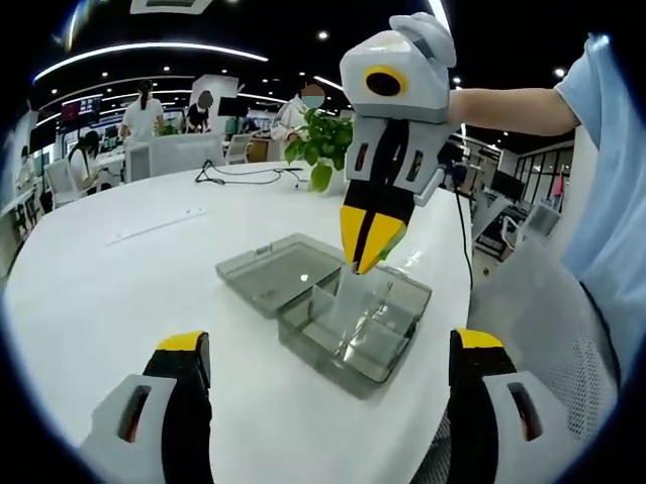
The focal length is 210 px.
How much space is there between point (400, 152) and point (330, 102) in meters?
5.905

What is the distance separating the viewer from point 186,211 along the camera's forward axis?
448 millimetres

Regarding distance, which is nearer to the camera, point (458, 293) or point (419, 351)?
point (419, 351)

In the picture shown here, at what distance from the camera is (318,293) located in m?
0.217

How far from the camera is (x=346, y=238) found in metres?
0.157

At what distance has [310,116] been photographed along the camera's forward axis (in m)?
0.656

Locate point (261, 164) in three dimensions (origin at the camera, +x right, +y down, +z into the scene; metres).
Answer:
(-0.361, -0.452, 1.151)

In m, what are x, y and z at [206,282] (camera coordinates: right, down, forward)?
(-0.162, 0.056, 0.262)

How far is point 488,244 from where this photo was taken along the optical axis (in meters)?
2.405

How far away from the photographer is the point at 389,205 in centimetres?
14.0

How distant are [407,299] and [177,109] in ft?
20.624

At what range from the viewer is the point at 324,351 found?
15.7cm

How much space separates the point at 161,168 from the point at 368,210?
1.072 metres

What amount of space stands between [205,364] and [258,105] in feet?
20.041

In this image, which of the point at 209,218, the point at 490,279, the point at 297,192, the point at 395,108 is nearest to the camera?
the point at 395,108

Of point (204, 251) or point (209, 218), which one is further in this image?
point (209, 218)

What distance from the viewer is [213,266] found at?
296mm
